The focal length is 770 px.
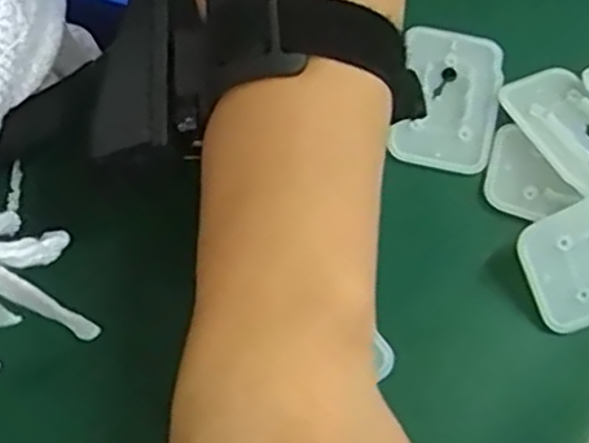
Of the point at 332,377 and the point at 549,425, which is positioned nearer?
the point at 332,377

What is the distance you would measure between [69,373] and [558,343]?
18.1 cm

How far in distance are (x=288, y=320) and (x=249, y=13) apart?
94 mm

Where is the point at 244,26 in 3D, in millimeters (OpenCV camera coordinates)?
(-15, -60, 235)

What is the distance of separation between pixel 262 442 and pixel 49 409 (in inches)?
4.74

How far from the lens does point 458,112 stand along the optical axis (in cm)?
32.4

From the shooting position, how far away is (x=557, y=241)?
285 millimetres

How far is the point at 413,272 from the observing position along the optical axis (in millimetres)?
299

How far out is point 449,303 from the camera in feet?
0.960

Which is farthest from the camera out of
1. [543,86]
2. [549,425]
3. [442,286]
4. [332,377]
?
[543,86]

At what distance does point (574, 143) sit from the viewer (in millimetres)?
308

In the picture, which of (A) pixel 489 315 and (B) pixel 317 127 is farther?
(A) pixel 489 315

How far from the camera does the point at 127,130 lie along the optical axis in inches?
9.78

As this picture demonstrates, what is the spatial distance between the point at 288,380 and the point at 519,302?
0.118 meters

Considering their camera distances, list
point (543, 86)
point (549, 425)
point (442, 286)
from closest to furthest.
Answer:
point (549, 425) < point (442, 286) < point (543, 86)

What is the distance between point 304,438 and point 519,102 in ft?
0.598

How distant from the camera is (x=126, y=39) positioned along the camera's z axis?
270mm

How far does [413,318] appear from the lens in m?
0.290

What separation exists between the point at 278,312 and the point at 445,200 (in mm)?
120

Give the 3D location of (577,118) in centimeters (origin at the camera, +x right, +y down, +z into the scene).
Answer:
(11.6, -4.2, 31.3)

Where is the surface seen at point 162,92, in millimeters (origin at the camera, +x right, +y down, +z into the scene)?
(-43, -42, 252)

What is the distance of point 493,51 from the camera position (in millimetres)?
336

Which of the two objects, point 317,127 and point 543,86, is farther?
point 543,86
